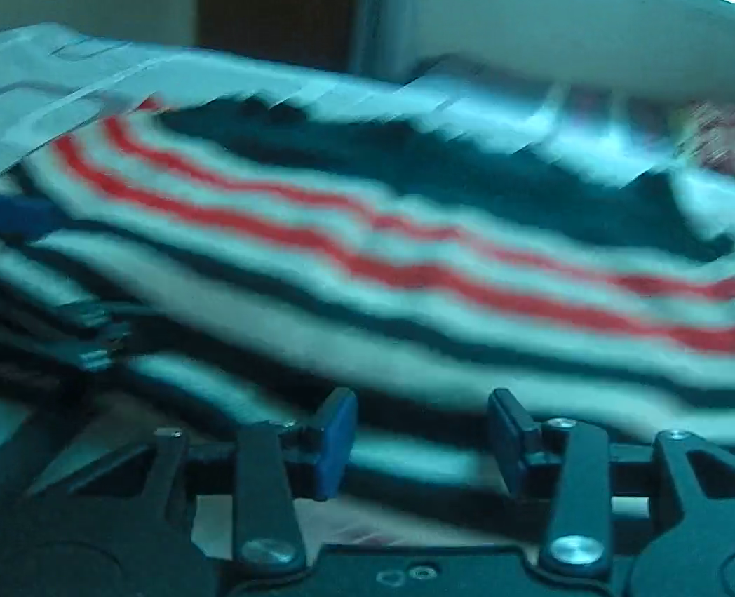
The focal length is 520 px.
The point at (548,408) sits 0.171 m from the camera.
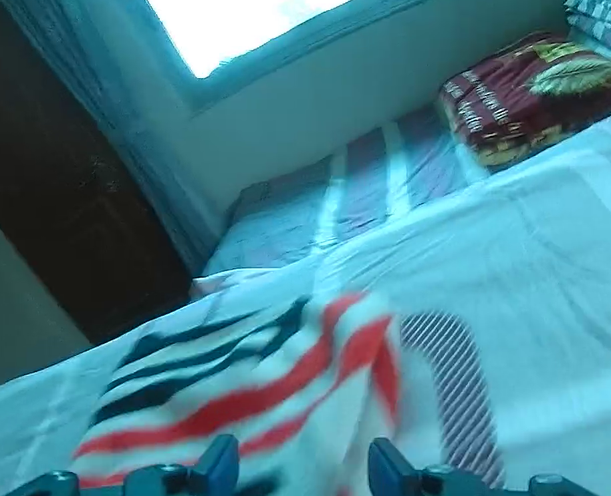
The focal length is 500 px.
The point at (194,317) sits 0.472 m from the camera.
